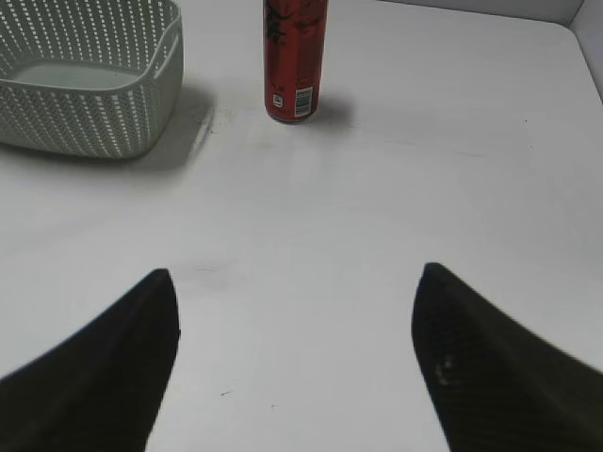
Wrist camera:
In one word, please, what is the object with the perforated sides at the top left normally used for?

Storage

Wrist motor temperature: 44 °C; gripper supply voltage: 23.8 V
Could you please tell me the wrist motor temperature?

It is 44 °C.

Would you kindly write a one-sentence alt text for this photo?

A basket and a cylindrical container stand on a pale tabletop, with two dark gripper fingers in the foreground.

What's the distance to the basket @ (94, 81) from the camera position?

487 millimetres.

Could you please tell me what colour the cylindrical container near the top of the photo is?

The cylindrical container is red.

